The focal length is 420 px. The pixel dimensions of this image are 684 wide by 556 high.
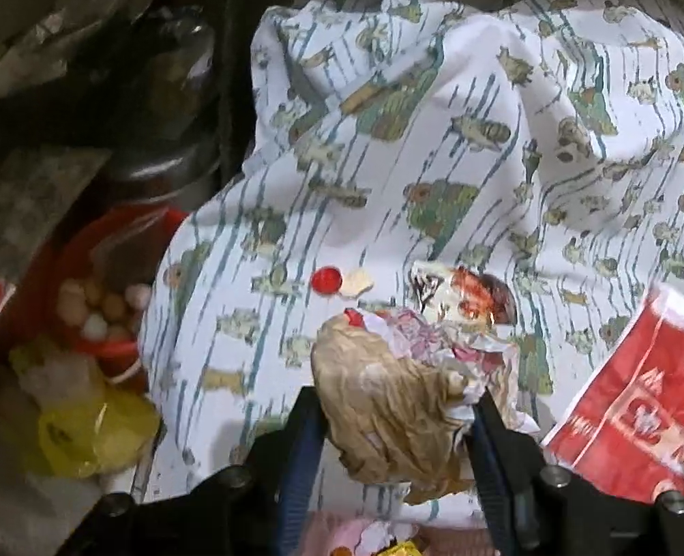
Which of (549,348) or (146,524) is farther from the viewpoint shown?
(549,348)

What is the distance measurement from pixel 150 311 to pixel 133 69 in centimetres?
29.1

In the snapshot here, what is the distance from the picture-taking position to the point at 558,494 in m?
0.07

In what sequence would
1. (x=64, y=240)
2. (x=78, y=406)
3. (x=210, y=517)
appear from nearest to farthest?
1. (x=210, y=517)
2. (x=78, y=406)
3. (x=64, y=240)

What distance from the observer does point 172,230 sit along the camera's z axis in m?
0.55

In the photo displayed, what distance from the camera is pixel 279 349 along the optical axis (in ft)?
1.19

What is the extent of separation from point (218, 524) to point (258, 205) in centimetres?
33.1

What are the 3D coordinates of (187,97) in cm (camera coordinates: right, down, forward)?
(-19.4, -21.8, 45.4)

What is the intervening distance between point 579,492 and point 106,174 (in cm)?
62.5

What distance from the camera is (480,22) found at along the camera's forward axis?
267mm

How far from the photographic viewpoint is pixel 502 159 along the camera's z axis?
336 mm

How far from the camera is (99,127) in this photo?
47.7cm

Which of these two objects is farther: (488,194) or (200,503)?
(488,194)

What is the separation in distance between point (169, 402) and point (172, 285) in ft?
0.42

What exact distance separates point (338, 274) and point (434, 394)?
0.30m

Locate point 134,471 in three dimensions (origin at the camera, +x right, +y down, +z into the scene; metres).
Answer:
(-0.314, 0.277, 0.515)

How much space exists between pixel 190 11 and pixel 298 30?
0.445 feet

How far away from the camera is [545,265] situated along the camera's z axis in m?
0.45

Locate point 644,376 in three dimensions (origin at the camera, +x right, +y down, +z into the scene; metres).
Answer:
(0.134, 0.044, 0.148)

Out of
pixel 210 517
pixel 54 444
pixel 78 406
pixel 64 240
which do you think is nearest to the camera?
pixel 210 517

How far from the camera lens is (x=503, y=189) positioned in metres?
0.37

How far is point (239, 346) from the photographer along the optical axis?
357mm

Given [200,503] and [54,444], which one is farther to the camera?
[54,444]
